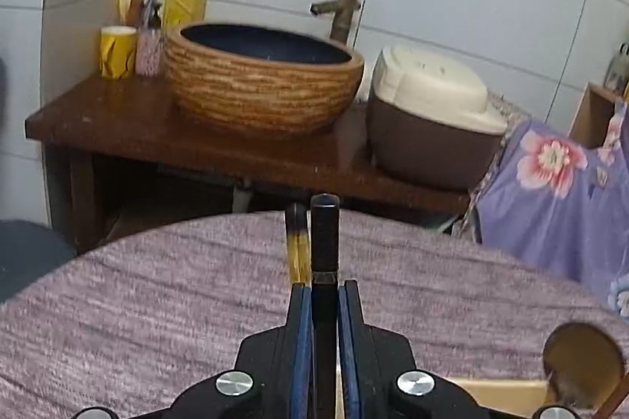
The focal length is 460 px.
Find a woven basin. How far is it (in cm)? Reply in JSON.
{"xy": [263, 78], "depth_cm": 69.1}
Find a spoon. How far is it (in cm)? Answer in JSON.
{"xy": [583, 361], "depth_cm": 17.1}
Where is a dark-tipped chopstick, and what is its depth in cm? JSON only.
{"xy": [296, 238], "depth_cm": 17.1}
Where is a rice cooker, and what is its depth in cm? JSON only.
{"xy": [433, 119], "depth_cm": 66.7}
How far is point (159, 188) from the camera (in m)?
1.040
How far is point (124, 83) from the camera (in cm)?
89.7
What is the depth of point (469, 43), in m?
1.102
